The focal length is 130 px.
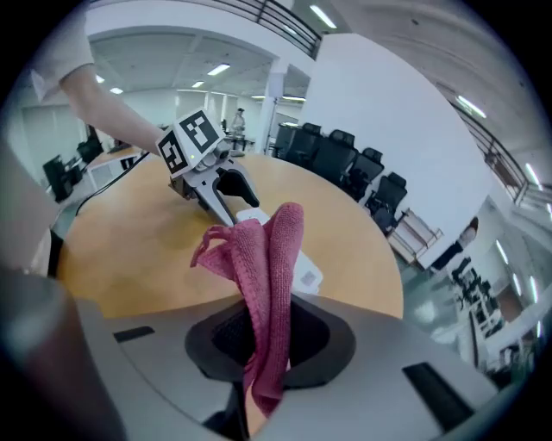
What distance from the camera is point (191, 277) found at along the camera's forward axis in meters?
0.154

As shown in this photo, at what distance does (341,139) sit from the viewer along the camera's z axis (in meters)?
1.385

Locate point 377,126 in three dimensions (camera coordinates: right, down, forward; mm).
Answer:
(1785, -1717, 1569)

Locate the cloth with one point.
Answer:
[264,257]

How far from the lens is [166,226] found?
0.208 metres

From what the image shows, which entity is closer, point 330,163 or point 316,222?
point 316,222

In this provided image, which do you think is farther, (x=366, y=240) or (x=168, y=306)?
(x=366, y=240)

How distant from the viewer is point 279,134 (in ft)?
7.599

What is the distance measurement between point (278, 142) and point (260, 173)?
2.383 metres

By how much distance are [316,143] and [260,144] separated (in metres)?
1.328

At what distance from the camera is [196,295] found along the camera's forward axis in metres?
0.138

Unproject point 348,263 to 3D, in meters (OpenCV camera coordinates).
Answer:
(0.158, 0.080, 0.252)

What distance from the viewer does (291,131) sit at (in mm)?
2078

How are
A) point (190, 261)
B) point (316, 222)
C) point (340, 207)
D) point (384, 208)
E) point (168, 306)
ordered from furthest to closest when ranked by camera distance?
point (384, 208), point (340, 207), point (316, 222), point (190, 261), point (168, 306)

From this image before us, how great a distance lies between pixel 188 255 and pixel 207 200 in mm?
90

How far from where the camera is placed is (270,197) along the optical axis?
366 mm

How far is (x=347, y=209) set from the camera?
0.450 metres

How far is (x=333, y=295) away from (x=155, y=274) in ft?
0.889
